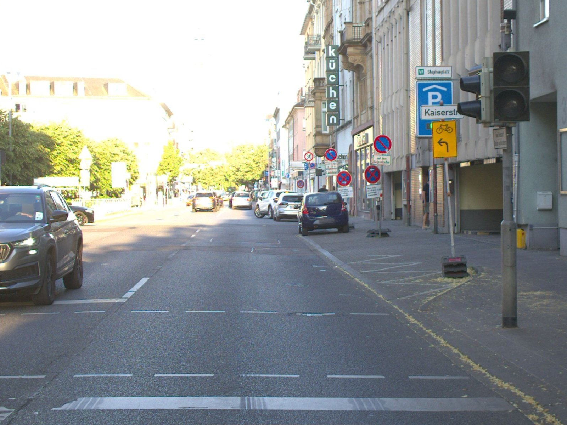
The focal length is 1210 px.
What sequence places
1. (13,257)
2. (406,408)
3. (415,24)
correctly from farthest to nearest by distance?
(415,24)
(13,257)
(406,408)

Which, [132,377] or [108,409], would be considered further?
[132,377]

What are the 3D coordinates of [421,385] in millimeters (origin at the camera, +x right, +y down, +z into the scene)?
(1108, 1385, 9776)

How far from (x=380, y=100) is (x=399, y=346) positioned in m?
47.2

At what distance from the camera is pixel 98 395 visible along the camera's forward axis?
9.14 metres

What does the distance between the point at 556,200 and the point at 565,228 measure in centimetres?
65

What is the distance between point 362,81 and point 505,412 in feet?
199

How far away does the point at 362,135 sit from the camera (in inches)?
2699

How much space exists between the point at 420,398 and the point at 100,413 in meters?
2.40

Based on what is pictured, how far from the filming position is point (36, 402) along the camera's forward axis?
8.82m

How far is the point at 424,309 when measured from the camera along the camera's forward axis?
15.9m

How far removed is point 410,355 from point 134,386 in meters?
3.12

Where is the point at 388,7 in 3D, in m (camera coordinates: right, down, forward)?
(4.74, -9.22, 55.01)

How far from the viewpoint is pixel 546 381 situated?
31.9ft

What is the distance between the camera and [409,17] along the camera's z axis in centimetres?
4699

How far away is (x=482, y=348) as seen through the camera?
11.9 metres

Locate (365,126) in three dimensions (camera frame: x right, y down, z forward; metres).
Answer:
(4.43, -4.62, 65.92)

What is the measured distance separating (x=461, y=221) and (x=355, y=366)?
27503 mm

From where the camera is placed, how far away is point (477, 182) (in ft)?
125

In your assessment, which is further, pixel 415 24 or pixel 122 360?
pixel 415 24

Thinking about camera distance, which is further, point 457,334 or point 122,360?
point 457,334

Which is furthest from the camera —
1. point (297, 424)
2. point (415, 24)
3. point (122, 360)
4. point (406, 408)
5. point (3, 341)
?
point (415, 24)

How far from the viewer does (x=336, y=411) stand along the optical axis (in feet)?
28.0
